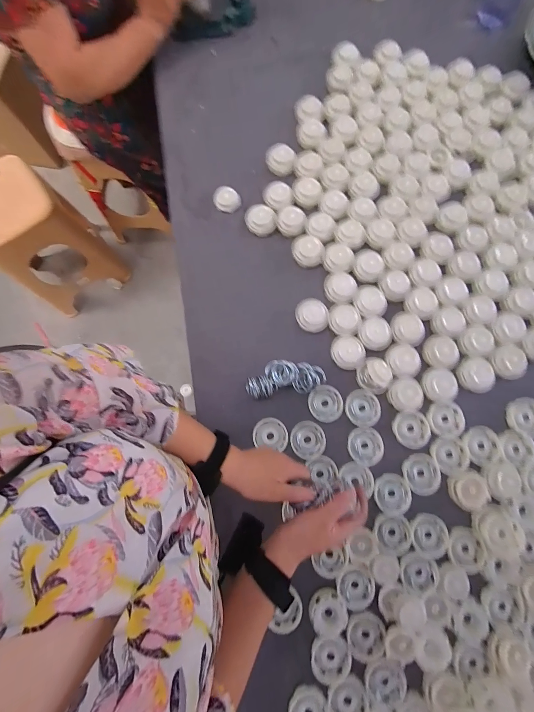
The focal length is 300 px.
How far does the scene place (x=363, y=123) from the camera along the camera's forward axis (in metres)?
0.65

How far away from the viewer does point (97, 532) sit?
20.4cm

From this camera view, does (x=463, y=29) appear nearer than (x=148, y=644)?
No

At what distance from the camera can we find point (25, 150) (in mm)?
1257

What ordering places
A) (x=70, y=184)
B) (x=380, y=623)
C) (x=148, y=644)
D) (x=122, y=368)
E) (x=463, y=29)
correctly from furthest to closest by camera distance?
1. (x=70, y=184)
2. (x=463, y=29)
3. (x=380, y=623)
4. (x=122, y=368)
5. (x=148, y=644)

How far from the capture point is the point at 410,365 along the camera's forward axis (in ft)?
1.79

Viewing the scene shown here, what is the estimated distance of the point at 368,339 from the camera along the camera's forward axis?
555 mm

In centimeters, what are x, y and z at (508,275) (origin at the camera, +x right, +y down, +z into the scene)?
(46.9, -15.5, 57.7)

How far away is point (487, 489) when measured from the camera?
490 mm

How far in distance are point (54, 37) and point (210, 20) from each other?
357mm

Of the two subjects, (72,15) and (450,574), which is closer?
(450,574)

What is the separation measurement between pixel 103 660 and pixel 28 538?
0.09 meters

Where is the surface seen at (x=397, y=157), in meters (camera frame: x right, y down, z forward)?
(0.273, -0.414, 0.622)

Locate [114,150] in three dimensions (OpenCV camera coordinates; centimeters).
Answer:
(-43.3, -58.5, 84.6)

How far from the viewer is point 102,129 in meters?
0.79

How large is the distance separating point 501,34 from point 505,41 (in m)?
0.02

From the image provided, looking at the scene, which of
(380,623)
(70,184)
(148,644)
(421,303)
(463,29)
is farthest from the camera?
(70,184)

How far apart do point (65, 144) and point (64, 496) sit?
3.577ft

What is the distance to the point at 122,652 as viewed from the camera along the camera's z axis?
18.6cm

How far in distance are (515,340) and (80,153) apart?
47.75 inches

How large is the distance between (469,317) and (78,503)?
0.65 m

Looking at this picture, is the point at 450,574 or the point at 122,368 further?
the point at 450,574

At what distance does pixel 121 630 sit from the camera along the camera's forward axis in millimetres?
191
